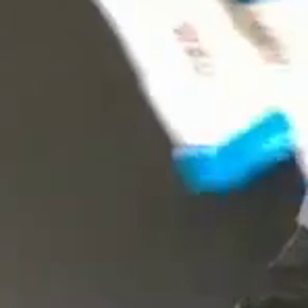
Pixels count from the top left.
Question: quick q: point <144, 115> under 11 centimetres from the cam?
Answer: no

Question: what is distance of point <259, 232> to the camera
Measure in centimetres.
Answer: 20.2 centimetres

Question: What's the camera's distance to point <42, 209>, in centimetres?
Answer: 21.1 centimetres

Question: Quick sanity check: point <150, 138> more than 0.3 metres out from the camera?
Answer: no

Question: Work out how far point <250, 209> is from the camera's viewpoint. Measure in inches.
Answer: 8.0 inches

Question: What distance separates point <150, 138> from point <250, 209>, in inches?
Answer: 1.4 inches

